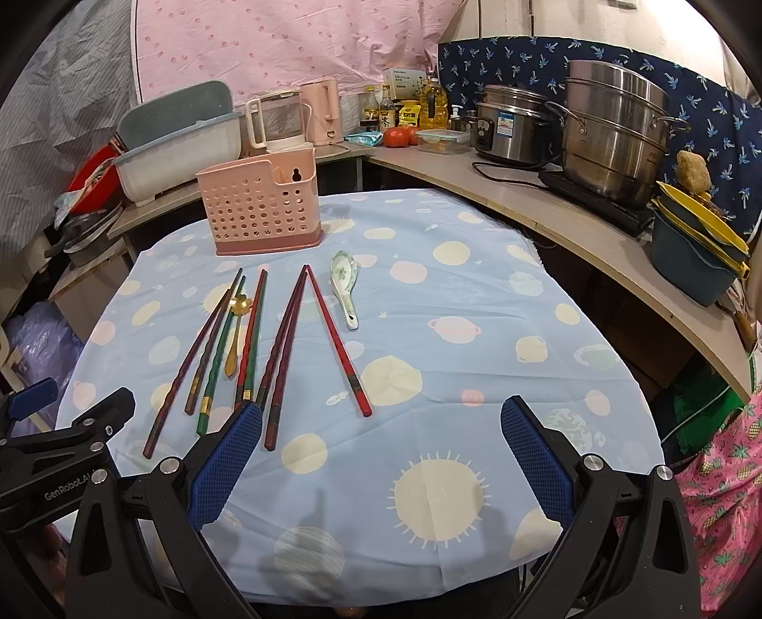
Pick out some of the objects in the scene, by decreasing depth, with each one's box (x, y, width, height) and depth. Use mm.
1. red tomato: [383, 127, 26, 21]; 877 mm
2. cooking oil bottle: [419, 73, 29, 57]; 851 mm
3. pink electric kettle: [300, 77, 43, 69]; 831 mm
4. pink plastic basket: [197, 148, 125, 108]; 379 mm
5. white ceramic spoon: [331, 251, 28, 79]; 362 mm
6. gold spoon: [224, 295, 29, 83]; 319 mm
7. wooden chopstick: [235, 269, 33, 139]; 257 mm
8. wooden chopstick: [255, 266, 51, 145]; 242 mm
9. wooden chopstick: [306, 265, 66, 152]; 226 mm
10. wooden chopstick: [197, 275, 49, 161]; 224 mm
11. wooden chopstick: [184, 268, 59, 147]; 217 mm
12. wooden chopstick: [264, 272, 42, 179]; 201 mm
13. wooden chopstick: [143, 295, 82, 164]; 195 mm

